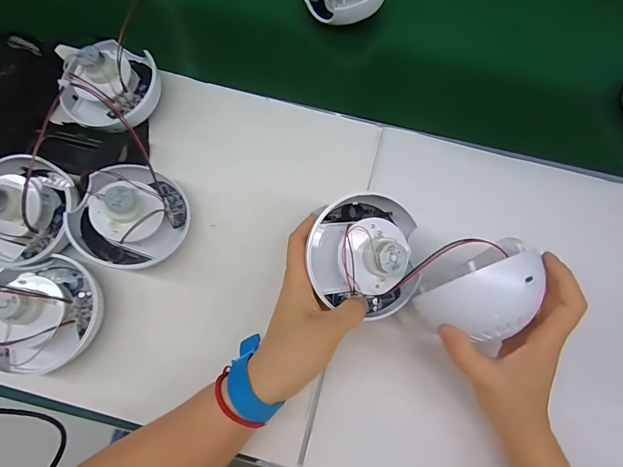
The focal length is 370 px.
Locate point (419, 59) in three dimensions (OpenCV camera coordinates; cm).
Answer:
(17.0, -27.4, 57.2)

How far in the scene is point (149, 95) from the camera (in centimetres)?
41.1

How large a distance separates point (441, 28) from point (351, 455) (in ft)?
1.911

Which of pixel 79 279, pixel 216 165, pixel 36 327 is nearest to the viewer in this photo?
pixel 36 327

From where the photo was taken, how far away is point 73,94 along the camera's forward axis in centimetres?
42.4

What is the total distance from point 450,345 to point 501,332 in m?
0.040

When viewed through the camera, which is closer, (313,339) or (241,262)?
(313,339)

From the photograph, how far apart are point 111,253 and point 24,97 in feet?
0.712

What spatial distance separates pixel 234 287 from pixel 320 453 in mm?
186

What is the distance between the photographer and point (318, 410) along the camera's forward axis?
14.32 inches

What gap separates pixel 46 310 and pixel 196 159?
20.6 cm

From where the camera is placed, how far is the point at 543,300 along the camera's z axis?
11.40 inches

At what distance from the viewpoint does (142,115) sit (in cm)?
42.0

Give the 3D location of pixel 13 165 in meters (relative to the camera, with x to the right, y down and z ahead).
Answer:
(-0.303, -0.071, 0.392)

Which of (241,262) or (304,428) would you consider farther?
(241,262)

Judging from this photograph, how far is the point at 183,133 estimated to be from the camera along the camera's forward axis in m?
0.435

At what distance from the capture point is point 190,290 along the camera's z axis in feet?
1.339

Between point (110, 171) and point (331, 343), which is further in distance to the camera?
point (110, 171)

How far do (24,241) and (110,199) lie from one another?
0.105 meters

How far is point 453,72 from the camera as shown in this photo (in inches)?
22.52

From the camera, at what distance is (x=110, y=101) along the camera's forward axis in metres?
0.399

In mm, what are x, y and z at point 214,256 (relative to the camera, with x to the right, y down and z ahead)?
(-106, 25, 413)

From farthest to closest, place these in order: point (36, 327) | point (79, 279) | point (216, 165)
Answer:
point (216, 165), point (79, 279), point (36, 327)
